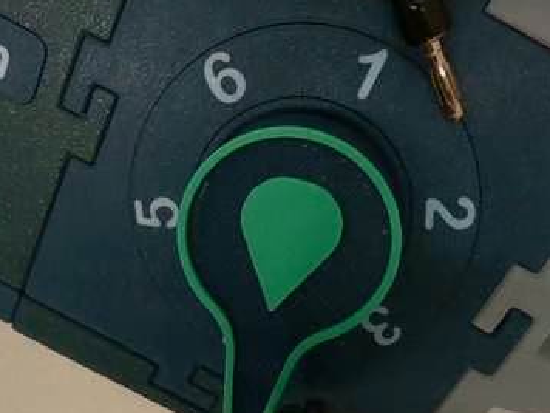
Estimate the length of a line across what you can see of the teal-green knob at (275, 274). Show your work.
True span ~ 4.0 cm
Edge pixels: (197, 296), (401, 240)
Apparent span = sqrt((401 - 197)**2 + (296 - 240)**2) = 212 px
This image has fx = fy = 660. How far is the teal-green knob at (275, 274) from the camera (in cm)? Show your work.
Depth = focal length * true span / apparent span = 660 * 4.0 / 212 = 12.5 cm
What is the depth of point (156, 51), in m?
0.13
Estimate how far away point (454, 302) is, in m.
0.14
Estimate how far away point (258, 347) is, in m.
0.14
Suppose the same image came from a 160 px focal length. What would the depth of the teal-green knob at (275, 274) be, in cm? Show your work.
Depth = focal length * true span / apparent span = 160 * 4.0 / 212 = 3.0 cm
